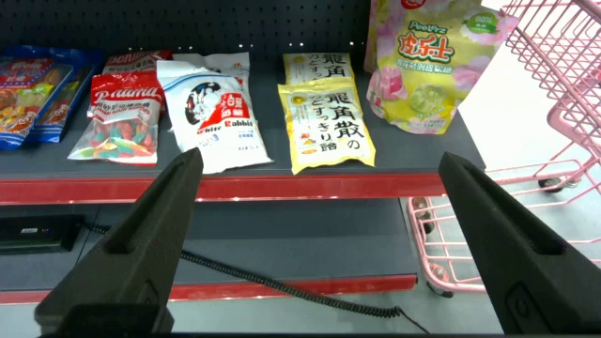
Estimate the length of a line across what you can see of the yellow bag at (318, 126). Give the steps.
Actual size ≈ 12.0 cm
Opposite edges: (287, 132), (362, 119)
Size in the image = √((362 − 287)² + (132 − 119)²) = 76 px
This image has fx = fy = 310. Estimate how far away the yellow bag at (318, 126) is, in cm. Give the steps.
Distance = focal length × actual size / size in the image = 310 × 12.0 / 76 = 48.9 cm
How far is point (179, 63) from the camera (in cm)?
48.0
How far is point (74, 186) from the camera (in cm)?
44.1
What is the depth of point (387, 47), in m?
0.455
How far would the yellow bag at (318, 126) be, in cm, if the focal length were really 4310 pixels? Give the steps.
Distance = focal length × actual size / size in the image = 4310 × 12.0 / 76 = 680.5 cm
